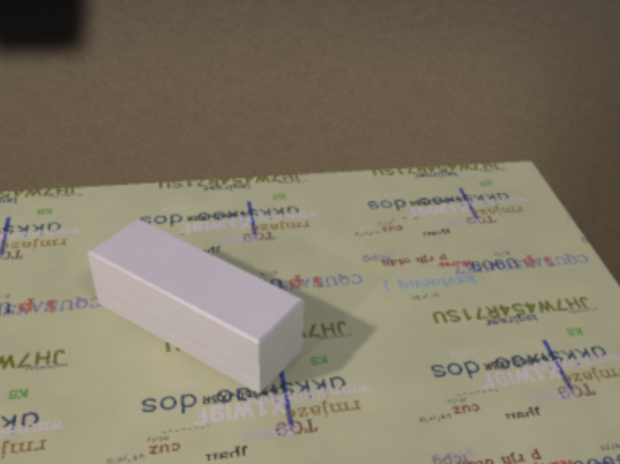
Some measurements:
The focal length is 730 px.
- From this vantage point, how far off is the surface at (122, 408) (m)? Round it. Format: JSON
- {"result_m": 0.36}
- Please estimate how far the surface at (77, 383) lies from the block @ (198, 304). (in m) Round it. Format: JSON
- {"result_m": 0.08}
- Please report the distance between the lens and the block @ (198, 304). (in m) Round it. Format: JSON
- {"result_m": 0.37}
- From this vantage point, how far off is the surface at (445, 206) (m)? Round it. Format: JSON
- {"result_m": 0.51}
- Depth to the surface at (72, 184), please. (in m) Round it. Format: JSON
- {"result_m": 2.11}
